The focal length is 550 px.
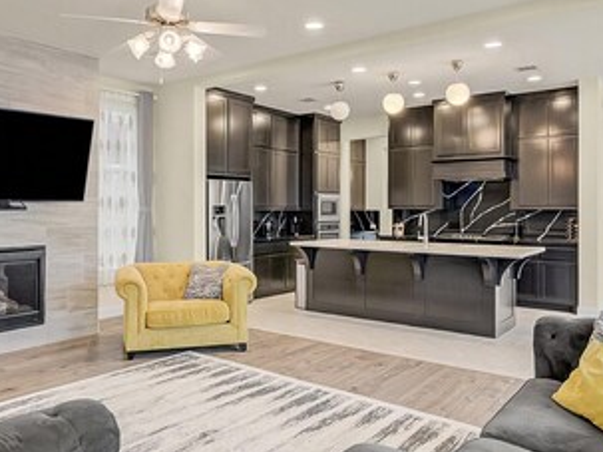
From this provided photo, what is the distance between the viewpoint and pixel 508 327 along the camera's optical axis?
20.4 ft

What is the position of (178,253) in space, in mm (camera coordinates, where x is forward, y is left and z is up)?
(6779, 1587, -344)

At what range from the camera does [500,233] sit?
26.9 feet

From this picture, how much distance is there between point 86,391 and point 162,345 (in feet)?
3.24

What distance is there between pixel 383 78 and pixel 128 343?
4222 millimetres

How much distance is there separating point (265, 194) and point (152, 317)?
3845 millimetres

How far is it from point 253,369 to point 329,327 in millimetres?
1835

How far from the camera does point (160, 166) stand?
22.7 ft

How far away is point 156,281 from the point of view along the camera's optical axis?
512cm

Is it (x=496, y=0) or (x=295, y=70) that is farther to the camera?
(x=295, y=70)

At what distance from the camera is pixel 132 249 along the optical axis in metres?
6.62

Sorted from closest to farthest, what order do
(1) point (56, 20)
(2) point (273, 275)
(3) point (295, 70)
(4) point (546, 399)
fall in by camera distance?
(4) point (546, 399) → (1) point (56, 20) → (3) point (295, 70) → (2) point (273, 275)

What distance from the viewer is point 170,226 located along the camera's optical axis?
686 centimetres

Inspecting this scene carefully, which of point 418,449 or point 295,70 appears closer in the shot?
point 418,449

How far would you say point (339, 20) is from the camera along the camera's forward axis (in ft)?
15.1

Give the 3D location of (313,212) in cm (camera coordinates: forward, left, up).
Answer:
(894, -12, 24)

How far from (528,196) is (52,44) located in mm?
6165

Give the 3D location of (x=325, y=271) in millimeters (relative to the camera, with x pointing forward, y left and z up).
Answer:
(6894, -234, -547)

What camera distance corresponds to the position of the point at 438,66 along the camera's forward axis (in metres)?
6.17

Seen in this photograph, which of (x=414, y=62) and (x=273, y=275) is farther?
(x=273, y=275)

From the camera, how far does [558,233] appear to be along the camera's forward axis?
25.8ft

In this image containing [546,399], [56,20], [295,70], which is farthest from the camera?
[295,70]

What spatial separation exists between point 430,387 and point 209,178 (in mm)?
3988
